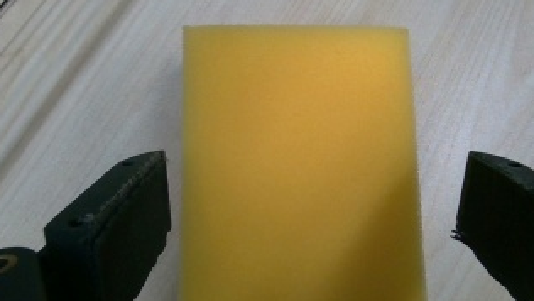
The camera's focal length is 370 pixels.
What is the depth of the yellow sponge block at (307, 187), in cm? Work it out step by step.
Actual span ≈ 6.5 cm
Edges: (183, 187), (416, 187)
Apparent span = 416 − 183 = 233 px
Depth = focal length × actual span / apparent span = 370 × 6.5 / 233 = 10.3 cm
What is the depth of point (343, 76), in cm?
10.7
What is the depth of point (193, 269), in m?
0.098
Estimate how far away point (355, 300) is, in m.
0.099
